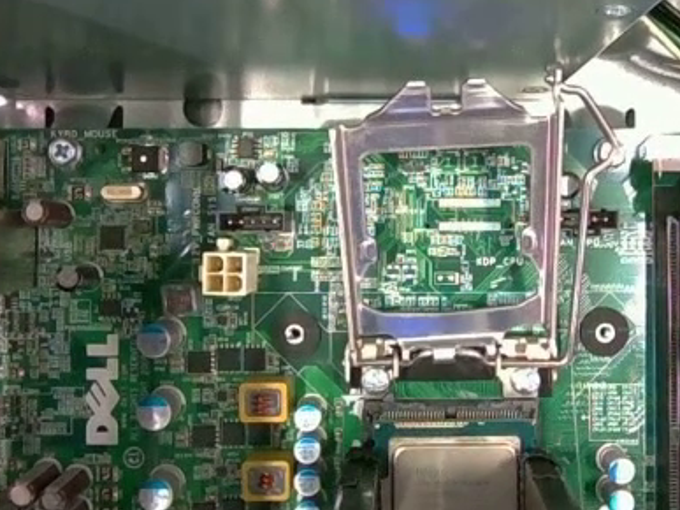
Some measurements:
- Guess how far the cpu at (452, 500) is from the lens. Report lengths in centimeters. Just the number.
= 15.8
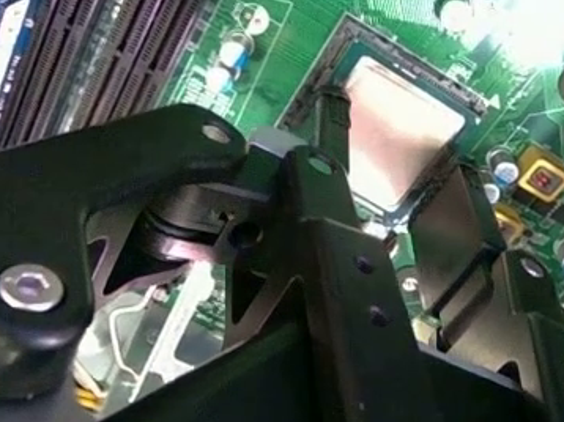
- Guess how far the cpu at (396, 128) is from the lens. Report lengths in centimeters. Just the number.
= 15.4
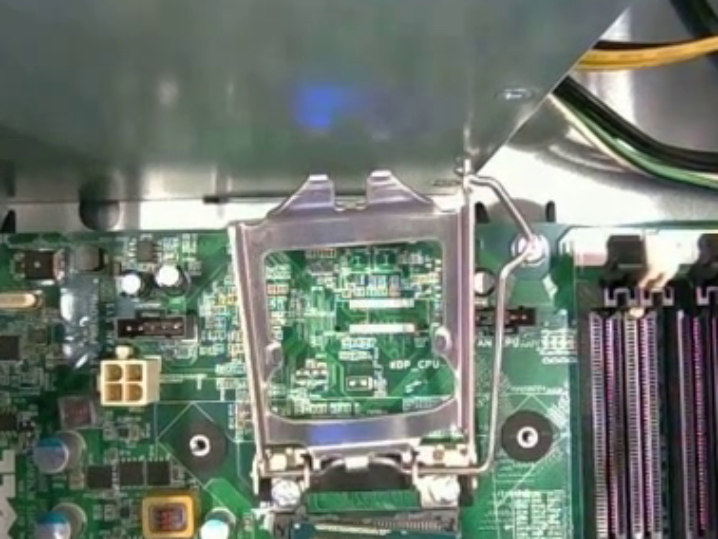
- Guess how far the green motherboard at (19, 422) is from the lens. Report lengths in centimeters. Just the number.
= 16.8
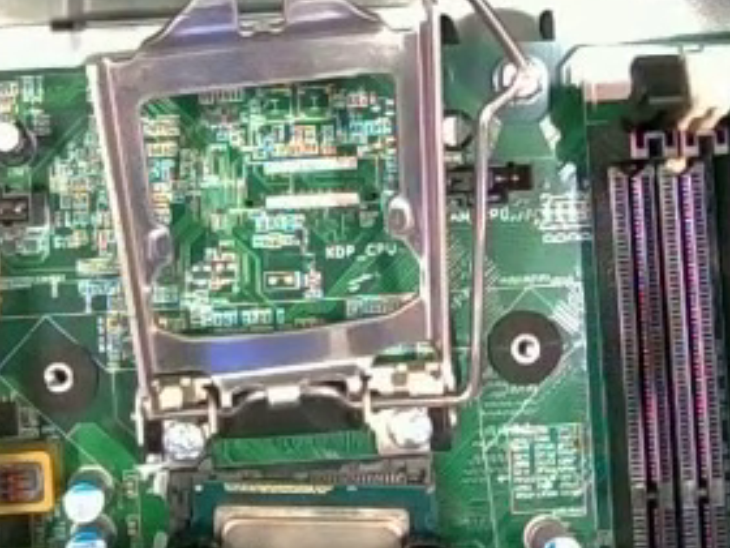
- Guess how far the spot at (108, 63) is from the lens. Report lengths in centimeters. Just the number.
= 13.3
